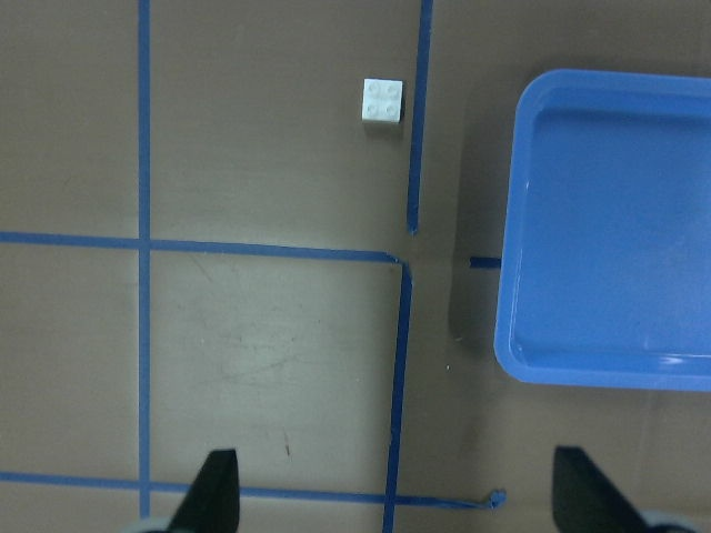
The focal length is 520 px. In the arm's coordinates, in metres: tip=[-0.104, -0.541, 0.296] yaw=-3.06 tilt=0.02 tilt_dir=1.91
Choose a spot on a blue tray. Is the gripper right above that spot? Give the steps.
Blue tray: at (606, 285)
Going straight down, the gripper lands at: (372, 285)
Error right in the image ~ 0.212 m
Error up in the image ~ -0.004 m
Image right, in the arm's axes = (cos(yaw), sin(yaw)) = (cos(-3.06), sin(-3.06)) = (-0.997, -0.082)
Image up, in the arm's axes = (-sin(yaw), cos(yaw)) = (0.082, -0.997)
Move = error right * image right + error up * image up = 0.212 * (-0.997, -0.082) + (-0.004) * (0.082, -0.997) = (-0.212, -0.013) m
New position = tip + move = (-0.104, -0.541) + (-0.212, -0.013) = (-0.316, -0.554) m
Length of the move = sqrt((-0.212)**2 + (-0.013)**2) = 0.212 m
Lined up (within 0.02 m)? 0.212 >= 0.02, so no
